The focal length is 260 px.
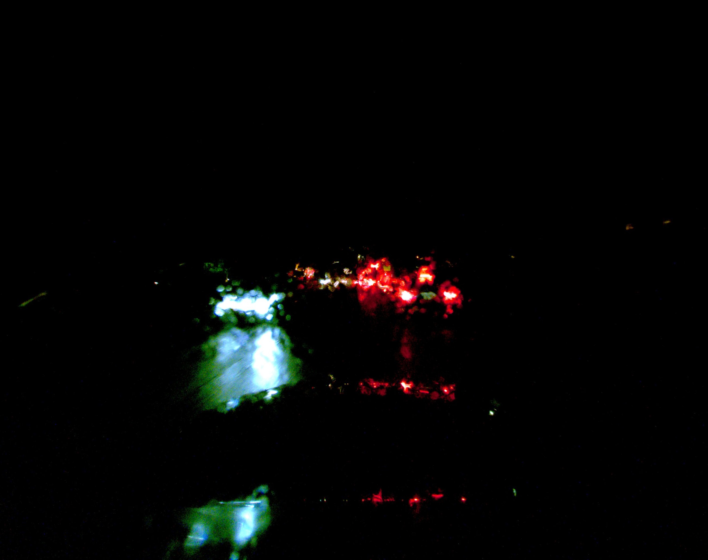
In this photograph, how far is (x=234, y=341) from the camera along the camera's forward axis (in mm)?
6717

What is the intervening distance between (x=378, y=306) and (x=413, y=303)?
5.37 metres

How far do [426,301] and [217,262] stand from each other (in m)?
50.5

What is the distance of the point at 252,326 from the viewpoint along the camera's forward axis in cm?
1038

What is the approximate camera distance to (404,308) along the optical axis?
9364 mm

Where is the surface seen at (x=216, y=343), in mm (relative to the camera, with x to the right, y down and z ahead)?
(-3460, 1570, 6438)

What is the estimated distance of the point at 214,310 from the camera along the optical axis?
1361 cm

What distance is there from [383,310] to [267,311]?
5266 millimetres

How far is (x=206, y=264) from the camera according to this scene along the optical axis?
49211 mm

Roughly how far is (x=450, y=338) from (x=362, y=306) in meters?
8.18

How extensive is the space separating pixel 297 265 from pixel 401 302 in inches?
2040

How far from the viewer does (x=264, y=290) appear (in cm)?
1294

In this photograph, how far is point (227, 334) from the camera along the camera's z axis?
7.57 metres

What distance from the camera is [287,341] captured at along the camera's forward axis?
266 inches

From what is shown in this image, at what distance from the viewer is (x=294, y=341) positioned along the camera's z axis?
22.4ft

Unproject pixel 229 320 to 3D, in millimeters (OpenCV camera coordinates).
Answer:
(-4996, 1598, 10218)

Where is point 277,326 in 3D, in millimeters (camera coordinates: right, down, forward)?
(-2694, 1554, 8739)
